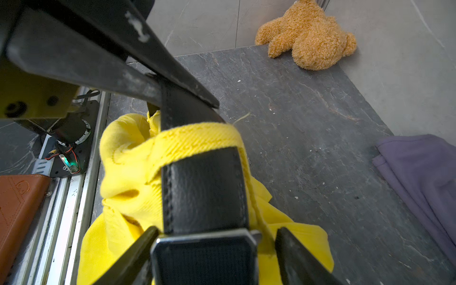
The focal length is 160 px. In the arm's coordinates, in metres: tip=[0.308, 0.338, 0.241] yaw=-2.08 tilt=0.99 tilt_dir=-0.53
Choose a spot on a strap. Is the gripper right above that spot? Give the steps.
Strap: at (209, 196)
Going straight down, the gripper lands at: (220, 233)
Gap right in the image ≈ -0.005 m
Gap up in the image ≈ 0.010 m
Image right, in the arm's axes = (cos(yaw), sin(yaw)) = (cos(-2.08), sin(-2.08)) = (-0.487, -0.873)
Image up, in the arm's axes = (-sin(yaw), cos(yaw)) = (0.873, -0.487)
Move = gap right × image right + gap up × image up = -0.005 × (-0.487, -0.873) + 0.010 × (0.873, -0.487) = (0.011, -0.001) m
New position = tip + move = (0.308, 0.338) + (0.011, -0.001) = (0.319, 0.337) m
Length of the move = √(0.011² + (-0.001)²) = 0.011 m
Lined up (within 0.02 m)? 0.011 < 0.02, so yes
